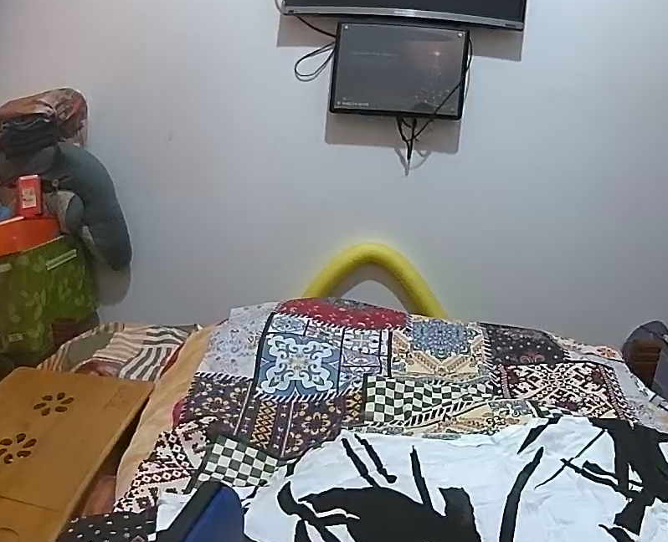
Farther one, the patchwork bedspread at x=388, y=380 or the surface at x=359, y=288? I think the surface at x=359, y=288.
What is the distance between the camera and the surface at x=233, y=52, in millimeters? 1573 mm or so.
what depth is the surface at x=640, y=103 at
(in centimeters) Depth: 146.8 cm.
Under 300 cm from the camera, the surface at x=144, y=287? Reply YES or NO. YES.
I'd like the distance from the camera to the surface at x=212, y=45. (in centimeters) Approximately 157.3 cm.
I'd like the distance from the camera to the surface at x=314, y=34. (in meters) Roughly 1.539 m from the viewpoint.
